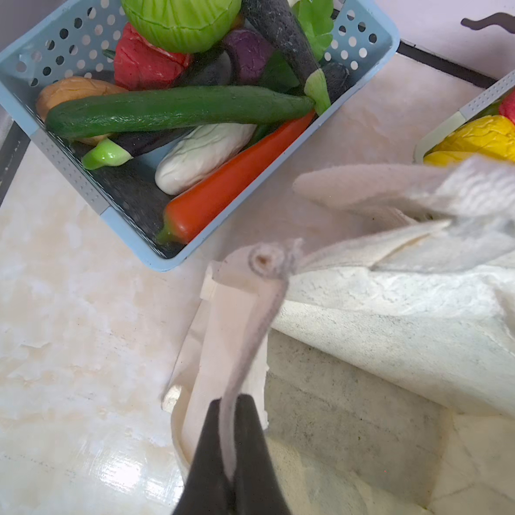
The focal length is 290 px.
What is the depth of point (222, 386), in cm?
10.2
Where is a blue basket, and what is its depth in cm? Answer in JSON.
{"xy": [58, 50], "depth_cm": 26.4}
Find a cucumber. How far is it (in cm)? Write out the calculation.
Position in the image: (174, 108)
Edge pixels: (46, 120), (307, 98)
Apparent span = √((307 − 46)² + (120 − 98)²) = 262 px
Actual span ≈ 22.5 cm
Depth = focal length × actual span / apparent span = 290 × 22.5 / 262 = 24.9 cm
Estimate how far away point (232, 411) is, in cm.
8.1
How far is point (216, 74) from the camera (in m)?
0.260
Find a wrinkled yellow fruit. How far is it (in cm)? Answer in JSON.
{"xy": [492, 137], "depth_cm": 28.0}
